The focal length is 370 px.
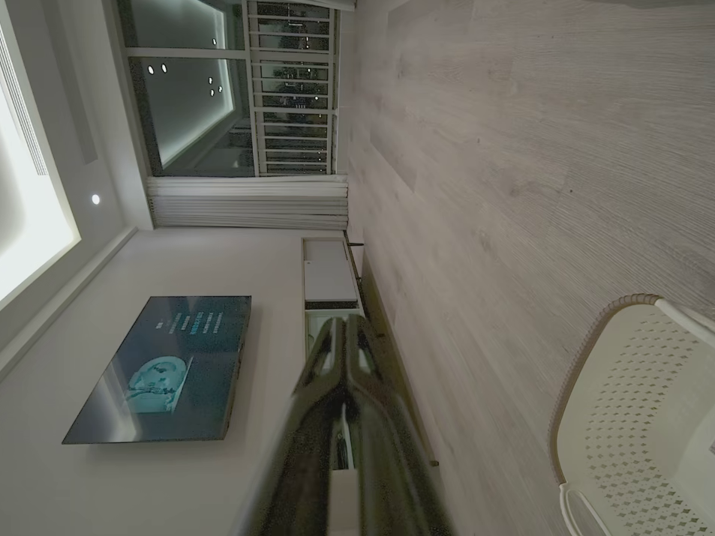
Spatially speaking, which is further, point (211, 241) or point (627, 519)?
point (211, 241)

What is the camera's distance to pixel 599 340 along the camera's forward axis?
45.3 cm

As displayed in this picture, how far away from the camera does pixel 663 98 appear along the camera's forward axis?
514 millimetres

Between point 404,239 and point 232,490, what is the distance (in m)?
1.371

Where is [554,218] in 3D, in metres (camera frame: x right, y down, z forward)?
(0.392, -0.098, 0.756)

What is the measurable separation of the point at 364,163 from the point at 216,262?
159.3 centimetres

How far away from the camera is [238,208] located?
4.041m

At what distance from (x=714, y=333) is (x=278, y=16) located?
178.84 inches

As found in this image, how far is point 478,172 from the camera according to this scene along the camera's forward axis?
107.8 centimetres

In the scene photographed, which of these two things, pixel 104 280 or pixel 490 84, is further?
pixel 104 280

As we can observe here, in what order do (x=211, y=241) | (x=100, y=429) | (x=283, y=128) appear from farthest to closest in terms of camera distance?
(x=283, y=128), (x=211, y=241), (x=100, y=429)

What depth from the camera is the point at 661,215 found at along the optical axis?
1.730ft

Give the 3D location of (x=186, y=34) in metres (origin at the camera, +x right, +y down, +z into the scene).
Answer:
(-1.840, -2.514, 3.899)

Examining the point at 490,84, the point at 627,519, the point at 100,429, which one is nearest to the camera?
the point at 627,519

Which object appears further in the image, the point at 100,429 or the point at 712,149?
the point at 100,429

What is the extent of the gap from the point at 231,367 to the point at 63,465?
0.842 meters

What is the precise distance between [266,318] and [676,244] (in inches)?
94.67

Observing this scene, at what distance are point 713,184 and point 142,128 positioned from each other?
4.901m

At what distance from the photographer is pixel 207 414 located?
1.770 metres

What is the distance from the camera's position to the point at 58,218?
10.171 ft

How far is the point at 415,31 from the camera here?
1647 mm

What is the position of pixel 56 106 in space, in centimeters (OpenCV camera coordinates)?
(-266.0, -143.6, 313.2)

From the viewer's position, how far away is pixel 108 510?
144.7cm
